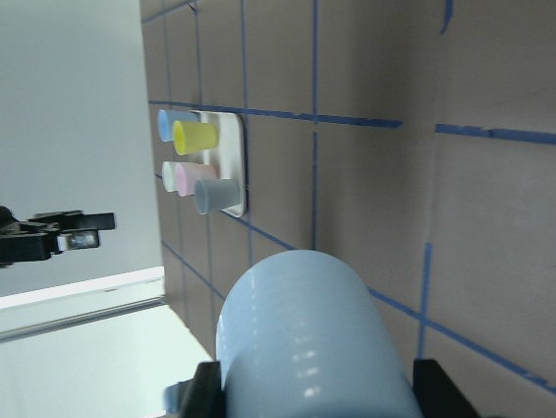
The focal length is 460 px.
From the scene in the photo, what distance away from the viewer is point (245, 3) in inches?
33.77

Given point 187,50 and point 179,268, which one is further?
point 179,268

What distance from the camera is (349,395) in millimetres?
122

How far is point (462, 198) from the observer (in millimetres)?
496

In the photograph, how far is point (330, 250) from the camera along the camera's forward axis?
2.378ft

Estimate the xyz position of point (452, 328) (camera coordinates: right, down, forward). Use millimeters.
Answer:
(205, 140, 532)

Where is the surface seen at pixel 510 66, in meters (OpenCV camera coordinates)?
(0.219, -0.134, 0.430)

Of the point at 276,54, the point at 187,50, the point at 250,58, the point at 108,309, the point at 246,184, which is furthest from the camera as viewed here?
the point at 108,309

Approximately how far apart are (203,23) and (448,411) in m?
1.049

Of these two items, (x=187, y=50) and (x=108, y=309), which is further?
(x=108, y=309)

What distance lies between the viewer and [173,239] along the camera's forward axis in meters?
1.479

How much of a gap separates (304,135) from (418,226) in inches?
10.63

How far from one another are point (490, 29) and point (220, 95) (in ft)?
2.161

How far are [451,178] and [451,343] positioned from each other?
0.196 meters

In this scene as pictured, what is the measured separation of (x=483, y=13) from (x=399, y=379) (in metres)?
0.428

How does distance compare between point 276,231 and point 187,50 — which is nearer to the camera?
point 276,231

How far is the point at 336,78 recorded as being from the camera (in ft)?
2.147

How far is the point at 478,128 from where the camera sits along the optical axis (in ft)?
1.536

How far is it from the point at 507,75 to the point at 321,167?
325 millimetres

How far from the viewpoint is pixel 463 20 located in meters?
0.467

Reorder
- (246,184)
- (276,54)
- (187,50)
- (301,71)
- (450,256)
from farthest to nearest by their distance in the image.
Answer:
1. (187,50)
2. (246,184)
3. (276,54)
4. (301,71)
5. (450,256)

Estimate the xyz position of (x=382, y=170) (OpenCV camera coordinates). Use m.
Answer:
(0.137, -0.050, 0.599)

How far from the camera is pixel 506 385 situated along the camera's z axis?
1.568 feet
